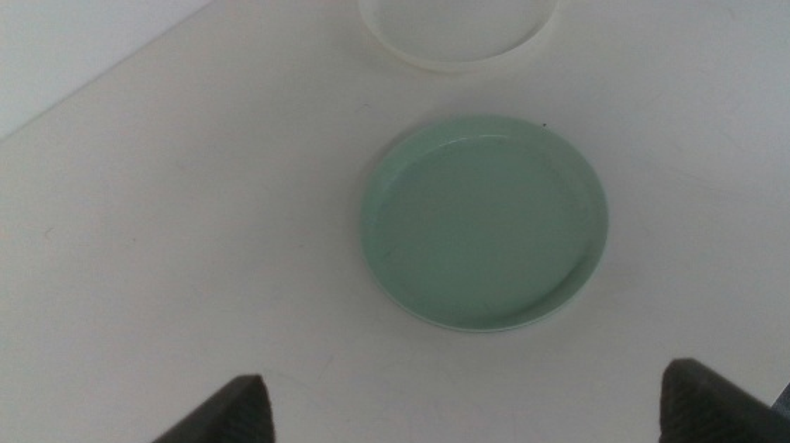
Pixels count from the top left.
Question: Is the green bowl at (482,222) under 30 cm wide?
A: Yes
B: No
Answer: A

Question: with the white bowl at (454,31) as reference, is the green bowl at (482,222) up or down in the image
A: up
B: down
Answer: B

